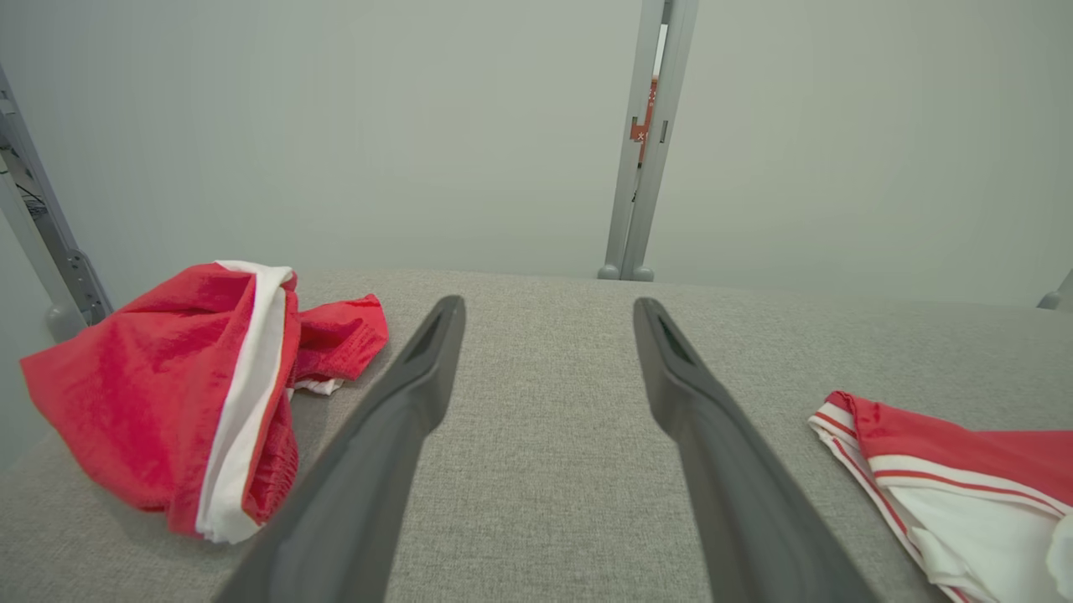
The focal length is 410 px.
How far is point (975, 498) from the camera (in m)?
0.202
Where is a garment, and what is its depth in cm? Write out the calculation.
Location: (162, 392)
Edges: (112, 492), (259, 265)
Apparent span = sqrt((259 - 112)**2 + (492 - 265)**2) = 270 px
Real span ~ 11.5 cm
Distance = focal length * real span / apparent span = 410 * 11.5 / 270 = 17.5 cm
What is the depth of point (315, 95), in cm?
61.5
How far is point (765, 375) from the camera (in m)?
0.300
